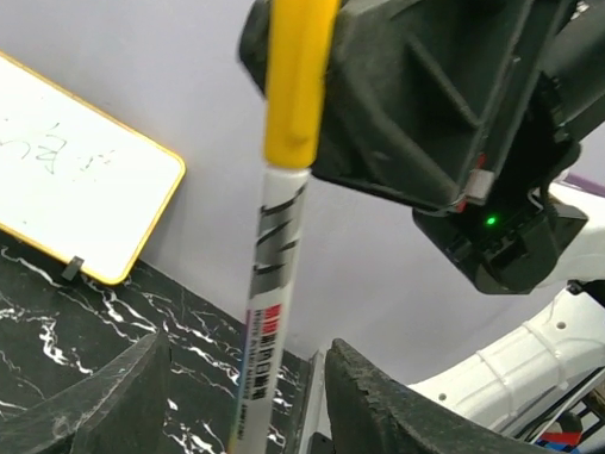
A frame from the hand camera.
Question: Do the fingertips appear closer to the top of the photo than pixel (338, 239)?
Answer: No.

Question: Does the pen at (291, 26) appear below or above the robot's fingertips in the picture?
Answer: Above.

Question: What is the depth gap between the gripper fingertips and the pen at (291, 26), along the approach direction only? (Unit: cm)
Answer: 1.3 cm.

